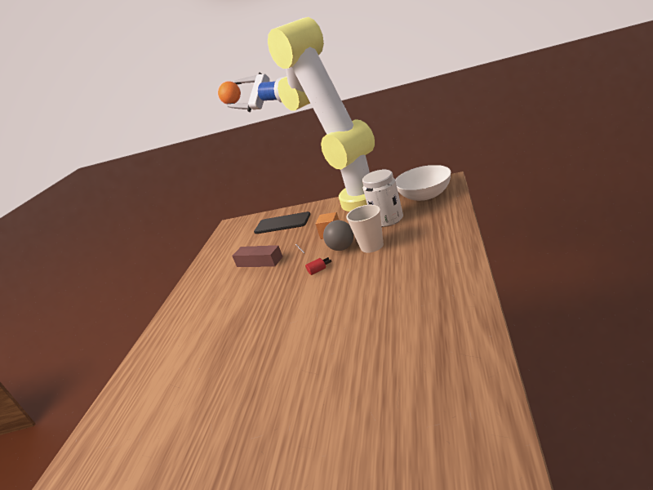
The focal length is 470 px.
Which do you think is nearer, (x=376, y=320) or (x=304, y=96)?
(x=376, y=320)

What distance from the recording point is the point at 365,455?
571mm

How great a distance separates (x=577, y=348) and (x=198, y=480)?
1.267 m

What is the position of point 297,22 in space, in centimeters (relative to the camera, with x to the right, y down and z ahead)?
(-6.6, -50.7, 106.2)

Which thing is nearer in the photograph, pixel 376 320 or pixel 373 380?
pixel 373 380

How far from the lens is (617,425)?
1203 millimetres

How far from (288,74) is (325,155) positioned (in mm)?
232

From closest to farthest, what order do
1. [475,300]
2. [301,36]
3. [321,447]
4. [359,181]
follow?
[321,447]
[475,300]
[301,36]
[359,181]

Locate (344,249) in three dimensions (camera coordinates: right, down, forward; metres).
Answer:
(0.038, 0.010, 1.008)

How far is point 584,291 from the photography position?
165.0 cm

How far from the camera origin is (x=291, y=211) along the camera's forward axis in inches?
50.71

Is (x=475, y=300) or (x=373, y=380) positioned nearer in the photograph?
(x=373, y=380)

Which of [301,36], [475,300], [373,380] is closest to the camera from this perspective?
[373,380]

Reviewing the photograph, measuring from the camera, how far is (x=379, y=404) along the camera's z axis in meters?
0.631

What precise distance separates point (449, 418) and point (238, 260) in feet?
2.096

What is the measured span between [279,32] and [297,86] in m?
0.189

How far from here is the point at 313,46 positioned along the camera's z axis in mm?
1072

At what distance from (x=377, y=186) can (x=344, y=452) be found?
581 mm

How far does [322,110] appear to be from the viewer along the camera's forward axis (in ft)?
3.586

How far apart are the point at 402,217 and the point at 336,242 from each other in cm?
17.8

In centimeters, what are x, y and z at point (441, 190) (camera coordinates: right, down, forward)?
(27.0, -12.7, 108.9)

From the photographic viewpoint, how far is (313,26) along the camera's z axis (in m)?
1.066

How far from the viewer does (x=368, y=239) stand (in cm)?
96.1
